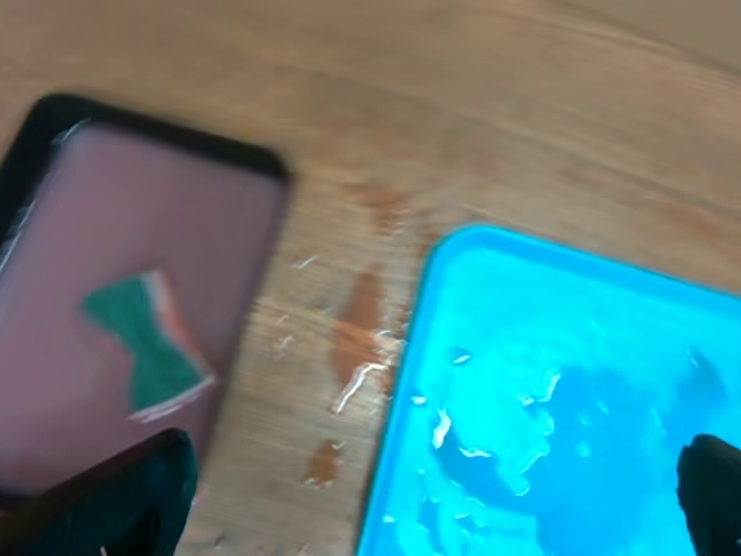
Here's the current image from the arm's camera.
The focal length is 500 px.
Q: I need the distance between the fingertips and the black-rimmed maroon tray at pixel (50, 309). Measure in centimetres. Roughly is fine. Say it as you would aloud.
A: thirty-seven centimetres
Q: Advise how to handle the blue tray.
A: Keep it level to avoid spilling.
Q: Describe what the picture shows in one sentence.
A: A blurry view of a wet wooden surface with a bright blue tray holding some liquid on the right, a dark-rimmed tray with a purplish interior and a green sponge-like item on the left, and dark gripper fingers at the bottom edges.
